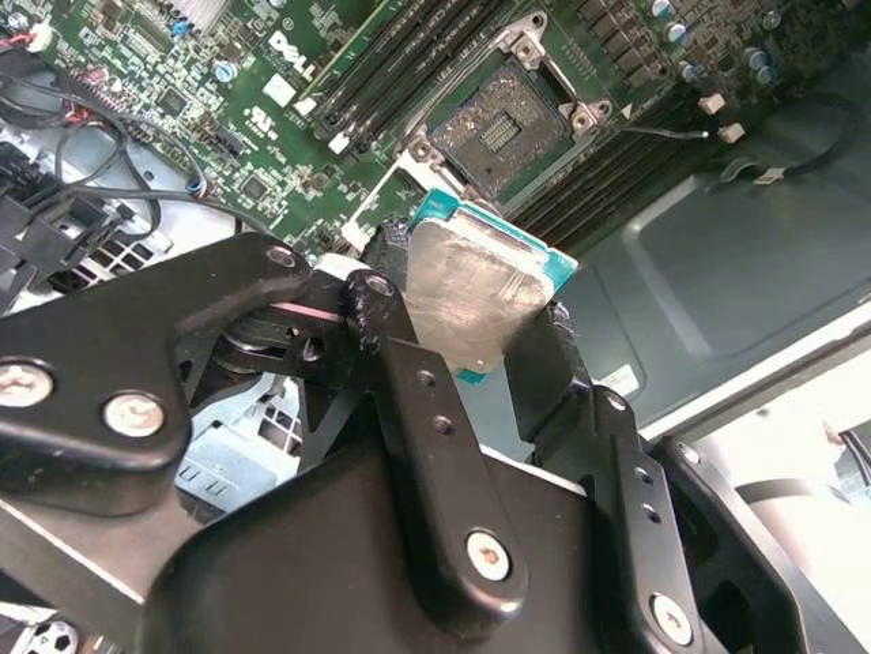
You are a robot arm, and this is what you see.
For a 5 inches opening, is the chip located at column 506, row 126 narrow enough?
yes

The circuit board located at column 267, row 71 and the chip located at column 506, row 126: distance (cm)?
12.6 centimeters

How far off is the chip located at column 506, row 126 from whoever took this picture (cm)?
28.4 centimeters

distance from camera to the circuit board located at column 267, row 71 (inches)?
10.7 inches

